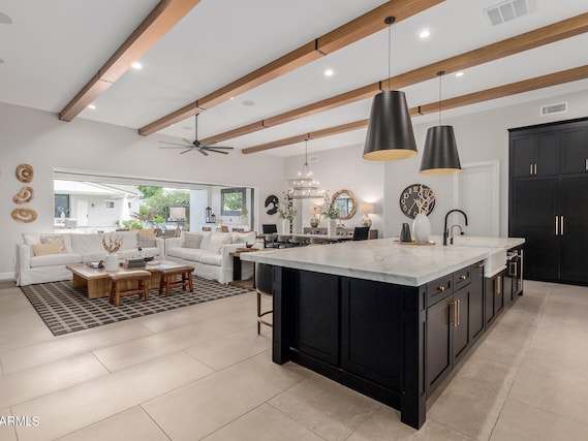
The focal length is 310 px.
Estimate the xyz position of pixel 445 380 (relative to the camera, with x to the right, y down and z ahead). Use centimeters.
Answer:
(111, 117, 229)

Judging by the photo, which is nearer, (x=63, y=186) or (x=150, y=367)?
(x=150, y=367)

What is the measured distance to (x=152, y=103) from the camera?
5947 mm

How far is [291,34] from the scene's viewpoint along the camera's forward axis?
143 inches

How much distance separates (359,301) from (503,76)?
472 cm

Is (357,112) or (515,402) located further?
(357,112)

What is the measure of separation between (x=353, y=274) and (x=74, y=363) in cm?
242

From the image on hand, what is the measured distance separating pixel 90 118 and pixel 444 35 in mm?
6989

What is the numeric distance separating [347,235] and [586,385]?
606cm

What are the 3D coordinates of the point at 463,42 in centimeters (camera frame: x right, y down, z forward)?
(205, -214, 377)

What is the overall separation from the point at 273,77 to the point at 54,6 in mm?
2474

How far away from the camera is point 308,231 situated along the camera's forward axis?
9.92 meters

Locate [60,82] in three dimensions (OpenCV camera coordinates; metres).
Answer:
(-3.71, -2.20, 5.03)

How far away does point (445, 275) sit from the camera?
2.06 meters

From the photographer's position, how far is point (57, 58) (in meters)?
4.26

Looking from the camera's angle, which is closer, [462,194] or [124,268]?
[124,268]

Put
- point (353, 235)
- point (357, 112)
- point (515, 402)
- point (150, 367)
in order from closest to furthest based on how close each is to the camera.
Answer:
point (515, 402) < point (150, 367) < point (357, 112) < point (353, 235)

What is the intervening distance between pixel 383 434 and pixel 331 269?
0.96 m

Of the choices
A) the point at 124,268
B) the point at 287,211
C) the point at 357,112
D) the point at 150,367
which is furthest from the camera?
the point at 287,211

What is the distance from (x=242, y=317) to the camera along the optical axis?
12.3 ft

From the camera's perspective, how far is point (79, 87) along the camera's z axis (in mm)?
5247

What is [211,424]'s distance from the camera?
5.93 feet

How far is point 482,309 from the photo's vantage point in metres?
2.90
